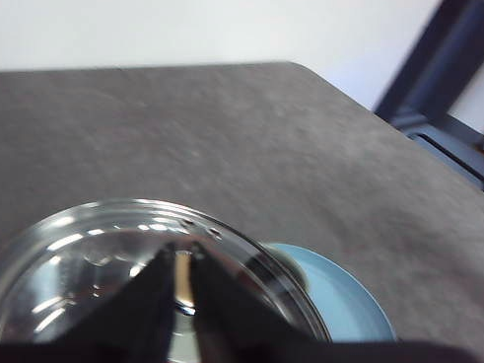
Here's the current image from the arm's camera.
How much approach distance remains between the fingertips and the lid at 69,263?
7.3 inches
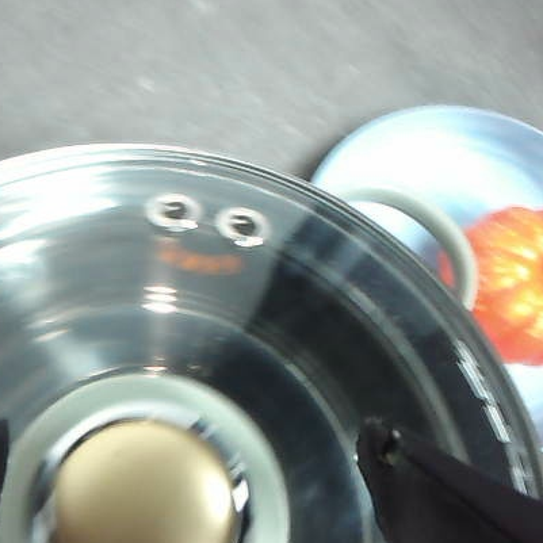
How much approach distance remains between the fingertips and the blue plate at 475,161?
10.7 inches
